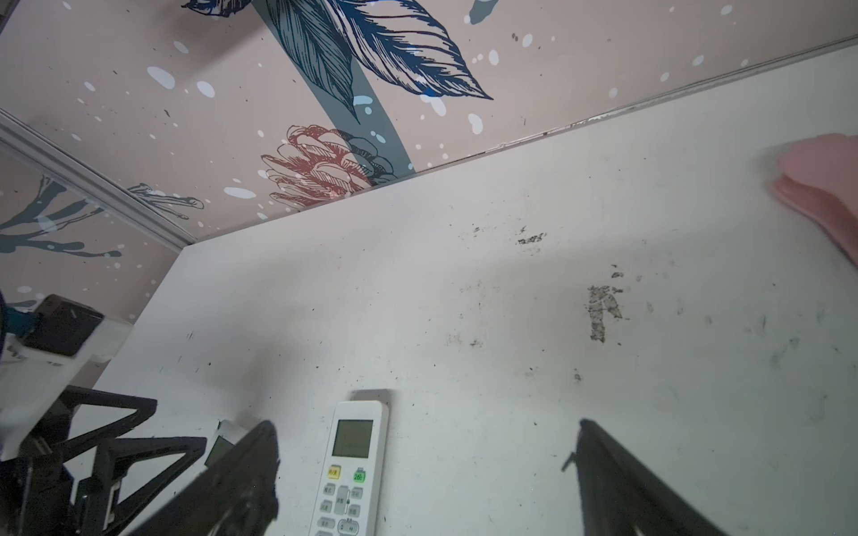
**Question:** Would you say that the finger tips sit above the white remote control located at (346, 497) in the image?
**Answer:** yes

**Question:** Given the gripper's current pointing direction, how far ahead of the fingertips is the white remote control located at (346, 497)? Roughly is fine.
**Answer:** approximately 7 cm

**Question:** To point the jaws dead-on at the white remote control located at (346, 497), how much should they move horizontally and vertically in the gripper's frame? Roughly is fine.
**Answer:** left by 6 cm; down by 17 cm

